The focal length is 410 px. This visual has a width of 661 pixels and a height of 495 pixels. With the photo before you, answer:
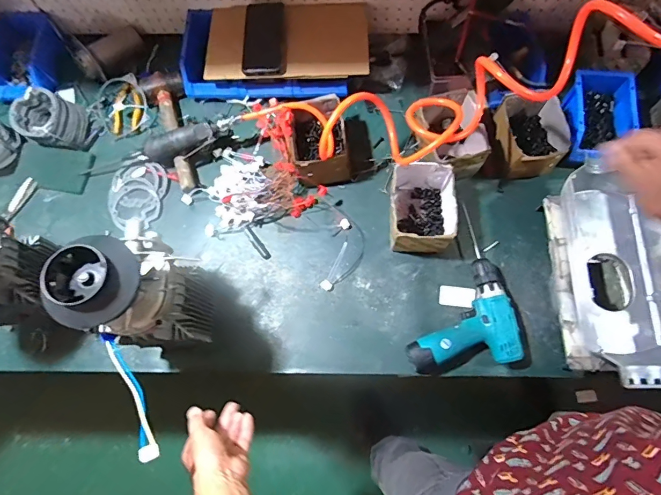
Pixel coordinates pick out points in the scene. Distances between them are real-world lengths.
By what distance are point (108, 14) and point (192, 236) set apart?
52.9 cm

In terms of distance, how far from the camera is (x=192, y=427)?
1.928ft

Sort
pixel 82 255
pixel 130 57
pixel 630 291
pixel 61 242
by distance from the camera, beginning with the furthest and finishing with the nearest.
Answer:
pixel 130 57 > pixel 61 242 > pixel 630 291 > pixel 82 255

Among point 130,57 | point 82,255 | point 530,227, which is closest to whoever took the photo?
point 82,255

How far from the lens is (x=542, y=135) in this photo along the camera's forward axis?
2.738ft

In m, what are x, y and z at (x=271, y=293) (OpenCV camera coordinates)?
(-0.111, 0.089, 0.799)

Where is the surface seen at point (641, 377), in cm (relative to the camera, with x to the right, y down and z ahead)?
(48.5, 20.3, 61.2)

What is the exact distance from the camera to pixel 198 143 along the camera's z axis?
0.827 metres

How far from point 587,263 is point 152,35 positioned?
104.2cm

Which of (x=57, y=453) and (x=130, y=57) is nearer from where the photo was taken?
(x=130, y=57)

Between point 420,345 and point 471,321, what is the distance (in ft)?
0.340

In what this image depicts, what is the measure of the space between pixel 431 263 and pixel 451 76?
38.8 cm

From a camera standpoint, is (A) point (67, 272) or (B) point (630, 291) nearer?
(A) point (67, 272)

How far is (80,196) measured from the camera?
35.09 inches

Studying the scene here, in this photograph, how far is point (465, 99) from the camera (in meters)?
0.784

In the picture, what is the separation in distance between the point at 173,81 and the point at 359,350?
0.664m

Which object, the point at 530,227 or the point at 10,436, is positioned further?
the point at 10,436

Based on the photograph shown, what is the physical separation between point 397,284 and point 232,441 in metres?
0.381

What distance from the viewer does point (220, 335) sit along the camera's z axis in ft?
2.526

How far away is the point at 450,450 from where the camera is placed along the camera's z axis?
1.259 m

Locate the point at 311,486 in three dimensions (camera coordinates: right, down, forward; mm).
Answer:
(-56, 780, 1355)

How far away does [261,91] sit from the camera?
2.892 ft

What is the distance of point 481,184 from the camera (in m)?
0.819
